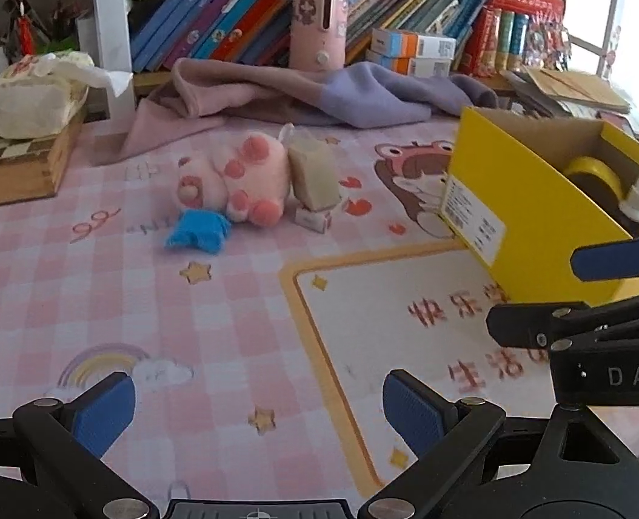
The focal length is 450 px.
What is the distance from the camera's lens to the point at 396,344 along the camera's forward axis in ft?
1.035

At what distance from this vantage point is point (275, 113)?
1.954ft

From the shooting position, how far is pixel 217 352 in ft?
0.960

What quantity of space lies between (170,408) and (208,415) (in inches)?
0.97

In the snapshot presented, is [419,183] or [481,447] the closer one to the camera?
[481,447]

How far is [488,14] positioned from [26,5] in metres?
0.848

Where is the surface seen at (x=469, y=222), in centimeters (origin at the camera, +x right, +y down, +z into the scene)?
(14.2, -3.5, 41.1)

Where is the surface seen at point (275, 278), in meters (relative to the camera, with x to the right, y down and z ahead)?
(-0.035, 0.015, 0.358)

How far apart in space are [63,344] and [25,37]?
0.493 metres

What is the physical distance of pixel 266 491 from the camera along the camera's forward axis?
222 millimetres

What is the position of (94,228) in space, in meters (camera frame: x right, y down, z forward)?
(-0.209, -0.030, 0.385)

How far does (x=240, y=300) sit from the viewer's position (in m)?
0.334

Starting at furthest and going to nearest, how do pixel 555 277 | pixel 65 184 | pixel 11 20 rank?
pixel 11 20 → pixel 65 184 → pixel 555 277

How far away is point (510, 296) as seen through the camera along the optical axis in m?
0.366

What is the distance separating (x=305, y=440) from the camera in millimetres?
251

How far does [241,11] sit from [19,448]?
2.317 ft

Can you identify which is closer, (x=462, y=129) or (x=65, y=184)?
(x=462, y=129)

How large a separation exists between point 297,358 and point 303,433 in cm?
5.7

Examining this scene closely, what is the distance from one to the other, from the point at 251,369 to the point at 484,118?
311 mm

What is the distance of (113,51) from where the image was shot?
20.93 inches

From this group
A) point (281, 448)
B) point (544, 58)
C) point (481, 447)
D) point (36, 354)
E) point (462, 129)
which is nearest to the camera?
point (481, 447)

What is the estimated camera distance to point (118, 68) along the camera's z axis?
550 mm

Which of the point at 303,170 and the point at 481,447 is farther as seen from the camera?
the point at 303,170
